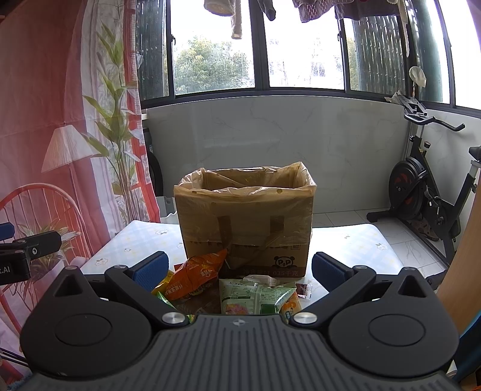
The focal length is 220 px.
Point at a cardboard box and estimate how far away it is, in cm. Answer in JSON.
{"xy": [254, 212], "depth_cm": 44.7}
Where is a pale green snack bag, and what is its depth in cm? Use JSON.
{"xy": [241, 297], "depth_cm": 35.1}
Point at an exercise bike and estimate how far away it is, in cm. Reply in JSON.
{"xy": [415, 197], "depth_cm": 127.4}
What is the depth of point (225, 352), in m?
0.044
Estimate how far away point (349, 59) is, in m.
1.499
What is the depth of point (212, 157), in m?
1.690
